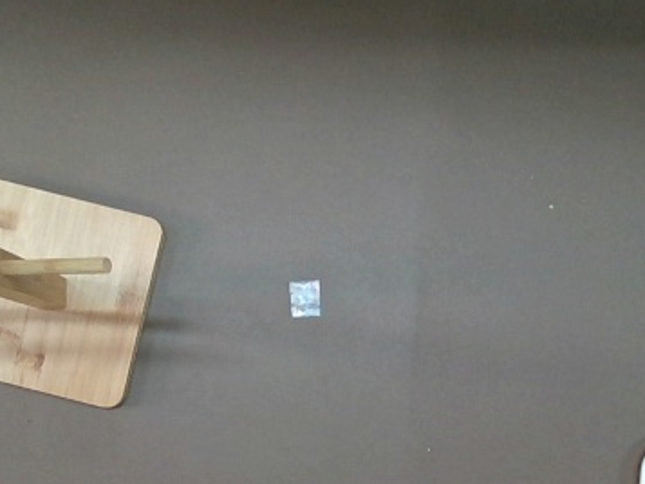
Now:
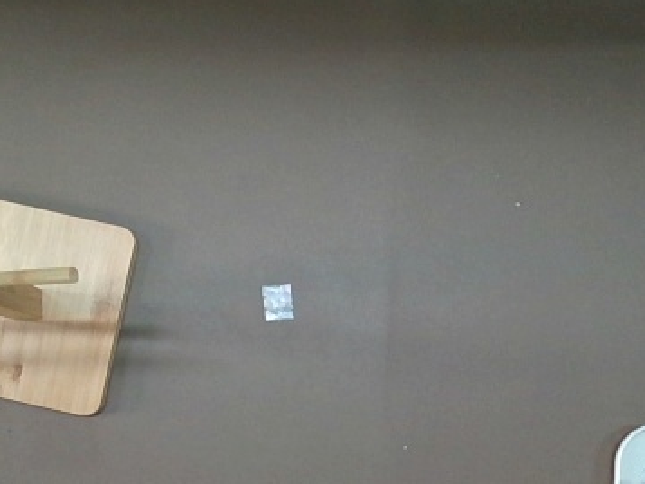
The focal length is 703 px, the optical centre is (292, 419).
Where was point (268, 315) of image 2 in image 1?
[295, 311]
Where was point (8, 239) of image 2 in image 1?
[33, 226]
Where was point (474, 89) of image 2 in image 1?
[511, 88]
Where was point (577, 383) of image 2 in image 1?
[605, 390]
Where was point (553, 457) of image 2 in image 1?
[578, 464]
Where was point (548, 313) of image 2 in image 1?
[578, 317]
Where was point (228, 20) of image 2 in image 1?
[263, 10]
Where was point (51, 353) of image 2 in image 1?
[74, 343]
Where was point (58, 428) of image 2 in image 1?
[79, 420]
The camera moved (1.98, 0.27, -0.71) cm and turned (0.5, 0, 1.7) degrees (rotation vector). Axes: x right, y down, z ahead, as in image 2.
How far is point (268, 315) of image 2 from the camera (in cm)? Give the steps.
Match in image 1: (295, 311)
Lens distortion: small
Corrected for the turn = (295, 311) rotated by (-0.5, 0, -1.7) degrees = (292, 317)
Shift in x = 292 - 268 = 24 px
Pixels from centre = 292 - 292 = 0 px
Depth = (focal length * move right - pixels from centre * move ahead) / shift = (703 * 1.98 - 0 * (-0.71)) / 24 = (1391.94 - 0) / 24 = 1391.94 / 24 = 58.0 cm
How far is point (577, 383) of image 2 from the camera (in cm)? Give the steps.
Match in image 1: (605, 390)
Lens distortion: small
Corrected for the turn = (605, 390) rotated by (-0.5, 0, -1.7) degrees = (604, 387)
Shift in x = 604 - 577 = 27 px
Pixels from centre = 604 - 292 = 312 px
Depth = (focal length * move right - pixels from centre * move ahead) / shift = (703 * 1.98 - 312 * (-0.71)) / 27 = (1391.94 - (-221.52)) / 27 = 1613.46 / 27 = 59.8 cm
